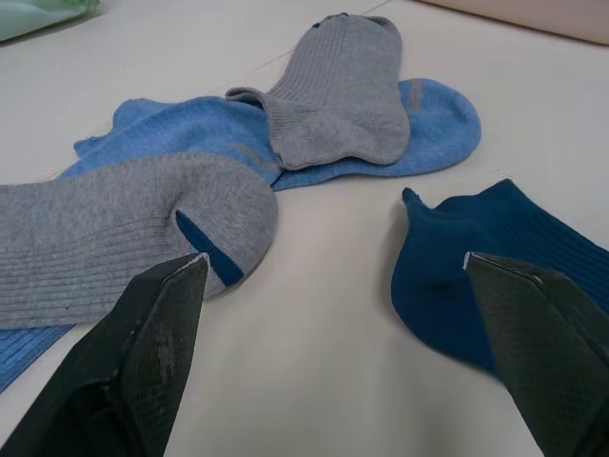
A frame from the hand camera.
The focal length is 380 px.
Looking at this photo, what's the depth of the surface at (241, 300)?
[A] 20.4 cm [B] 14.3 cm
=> B
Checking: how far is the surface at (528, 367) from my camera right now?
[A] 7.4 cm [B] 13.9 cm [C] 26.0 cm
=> A
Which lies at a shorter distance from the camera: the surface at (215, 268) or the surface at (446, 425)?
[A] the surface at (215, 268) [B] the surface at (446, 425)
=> B
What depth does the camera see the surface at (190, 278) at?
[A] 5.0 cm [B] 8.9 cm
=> B
